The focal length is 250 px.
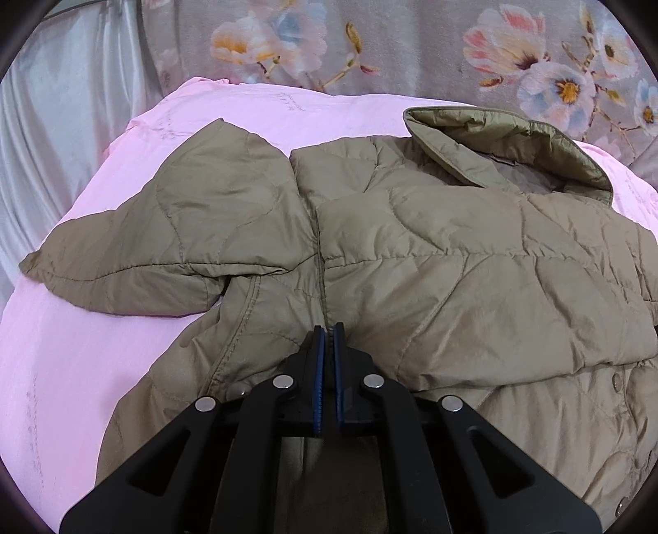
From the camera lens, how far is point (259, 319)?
129 millimetres

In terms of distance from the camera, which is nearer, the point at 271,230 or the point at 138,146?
the point at 271,230

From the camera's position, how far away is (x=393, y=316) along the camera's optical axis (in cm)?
11.7

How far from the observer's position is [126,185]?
0.27 metres

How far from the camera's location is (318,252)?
0.16 m

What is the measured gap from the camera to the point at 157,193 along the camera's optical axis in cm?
15.0

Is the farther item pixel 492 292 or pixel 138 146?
pixel 138 146

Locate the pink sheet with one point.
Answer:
[82, 329]

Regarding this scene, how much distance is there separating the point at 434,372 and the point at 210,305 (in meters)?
0.14

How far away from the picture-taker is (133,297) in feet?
0.46

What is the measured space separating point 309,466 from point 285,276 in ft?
0.35

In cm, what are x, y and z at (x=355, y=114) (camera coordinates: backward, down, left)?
(-36.4, -25.3, -4.5)

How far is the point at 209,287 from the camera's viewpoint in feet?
0.48

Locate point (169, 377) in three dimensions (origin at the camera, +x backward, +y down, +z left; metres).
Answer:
(-0.104, 0.059, 0.084)

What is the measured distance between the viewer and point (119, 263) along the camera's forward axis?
139mm

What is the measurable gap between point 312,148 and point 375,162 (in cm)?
6.2

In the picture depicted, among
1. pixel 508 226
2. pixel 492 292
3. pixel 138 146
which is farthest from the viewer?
pixel 138 146

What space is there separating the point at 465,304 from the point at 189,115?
0.47 metres
